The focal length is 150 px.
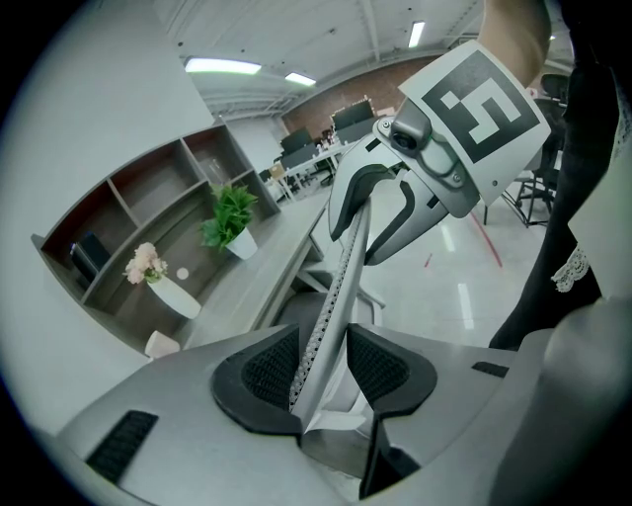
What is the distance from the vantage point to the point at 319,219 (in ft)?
2.048

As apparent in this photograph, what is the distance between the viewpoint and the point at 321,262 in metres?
0.655

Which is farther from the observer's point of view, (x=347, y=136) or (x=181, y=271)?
(x=347, y=136)

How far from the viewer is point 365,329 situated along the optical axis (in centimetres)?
9.6

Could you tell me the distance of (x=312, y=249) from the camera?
1.980 ft

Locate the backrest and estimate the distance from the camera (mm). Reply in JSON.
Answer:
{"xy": [347, 274], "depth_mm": 122}

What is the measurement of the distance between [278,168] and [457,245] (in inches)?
119.95

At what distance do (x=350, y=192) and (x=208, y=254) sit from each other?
2.350ft

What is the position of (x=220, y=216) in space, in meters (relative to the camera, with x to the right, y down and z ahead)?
(-0.337, -0.120, 0.455)

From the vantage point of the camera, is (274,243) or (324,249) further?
(324,249)

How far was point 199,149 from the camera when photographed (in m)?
0.528

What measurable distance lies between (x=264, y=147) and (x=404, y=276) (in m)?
4.981

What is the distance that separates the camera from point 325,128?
13.207 feet

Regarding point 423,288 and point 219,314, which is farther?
point 423,288

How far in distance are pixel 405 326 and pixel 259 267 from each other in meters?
0.834

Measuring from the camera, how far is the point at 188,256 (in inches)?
20.74

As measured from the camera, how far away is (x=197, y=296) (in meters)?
0.527

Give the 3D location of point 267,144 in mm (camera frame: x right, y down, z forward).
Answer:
(-1603, -3353, 3955)
